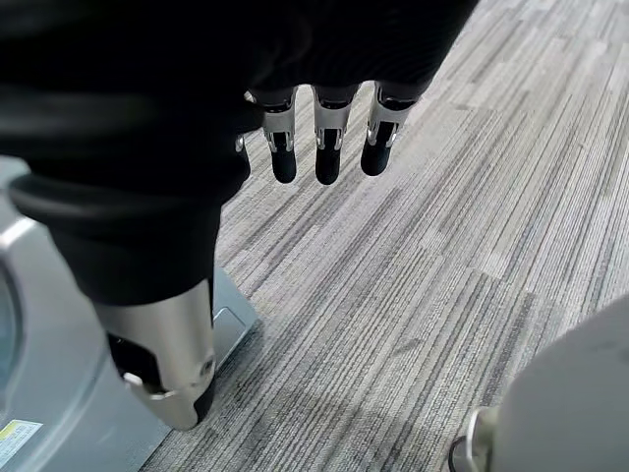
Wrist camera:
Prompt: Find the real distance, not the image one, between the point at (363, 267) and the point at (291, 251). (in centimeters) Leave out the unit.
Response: 14.9

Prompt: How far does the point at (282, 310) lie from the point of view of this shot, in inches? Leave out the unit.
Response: 22.6

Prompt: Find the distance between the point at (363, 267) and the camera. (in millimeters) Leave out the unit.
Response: 604

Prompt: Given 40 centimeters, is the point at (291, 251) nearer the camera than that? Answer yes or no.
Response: no

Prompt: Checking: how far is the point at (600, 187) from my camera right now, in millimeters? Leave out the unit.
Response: 646

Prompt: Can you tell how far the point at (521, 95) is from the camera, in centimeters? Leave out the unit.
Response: 81.3

